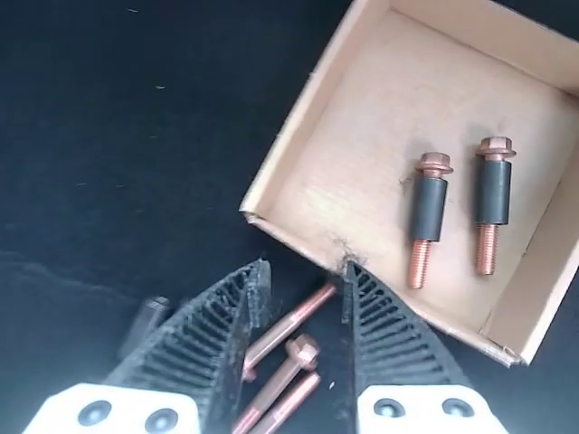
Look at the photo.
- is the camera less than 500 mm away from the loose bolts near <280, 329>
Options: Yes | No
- Yes
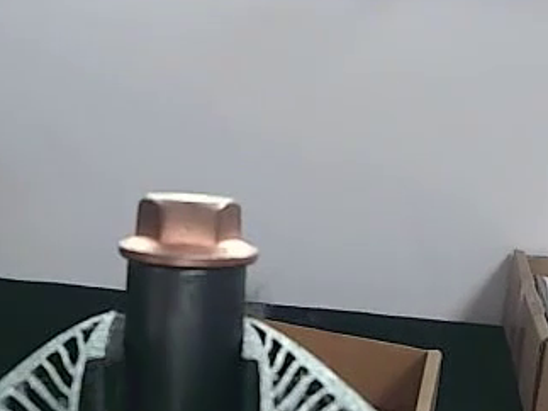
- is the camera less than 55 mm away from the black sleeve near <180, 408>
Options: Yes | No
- No
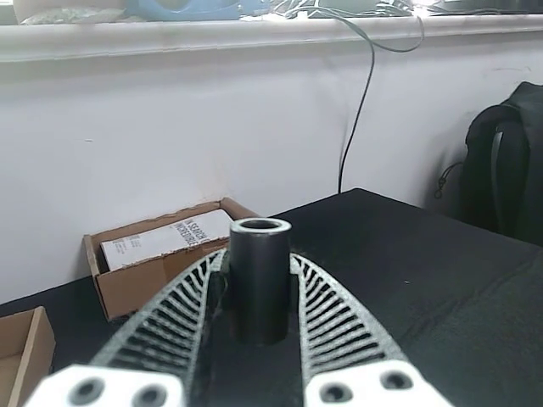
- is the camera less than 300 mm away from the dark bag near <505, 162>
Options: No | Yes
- No
